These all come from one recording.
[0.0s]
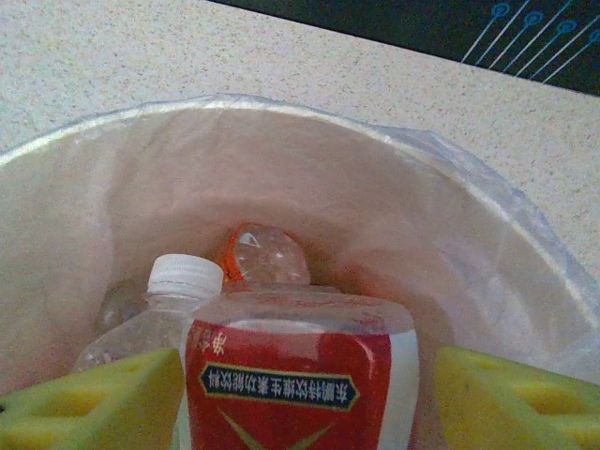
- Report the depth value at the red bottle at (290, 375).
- 3.4in.
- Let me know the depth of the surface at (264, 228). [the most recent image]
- 7.4in.
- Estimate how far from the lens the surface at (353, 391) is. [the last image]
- 3.3in.
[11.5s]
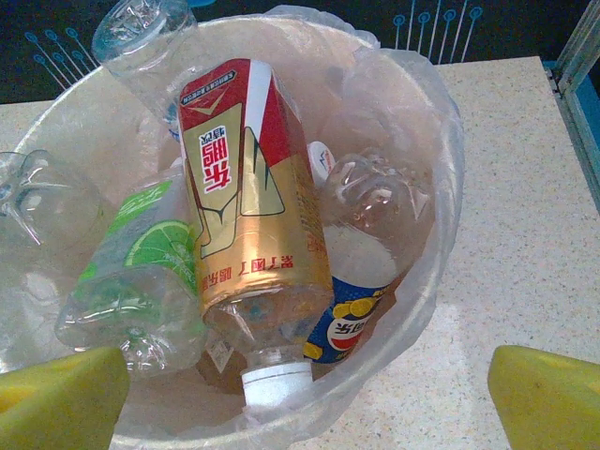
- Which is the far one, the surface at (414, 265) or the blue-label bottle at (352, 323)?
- The blue-label bottle at (352, 323).
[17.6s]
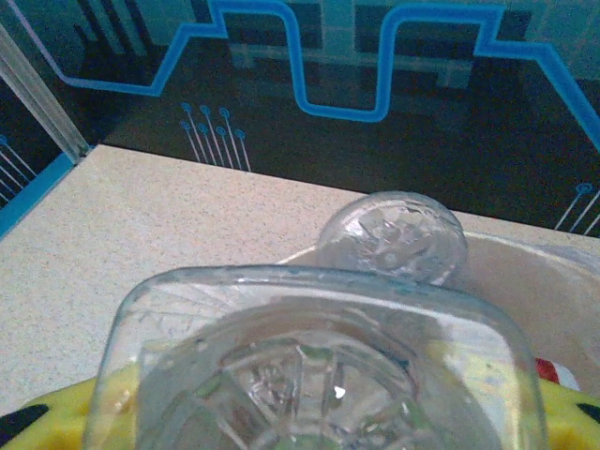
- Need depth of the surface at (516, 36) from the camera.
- 14.4in.
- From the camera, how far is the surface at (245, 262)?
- 21.9in.
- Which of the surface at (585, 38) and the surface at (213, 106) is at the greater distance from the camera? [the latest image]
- The surface at (213, 106).
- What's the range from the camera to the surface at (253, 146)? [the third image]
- 24.6in.
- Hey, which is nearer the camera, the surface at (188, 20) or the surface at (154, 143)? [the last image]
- The surface at (188, 20).
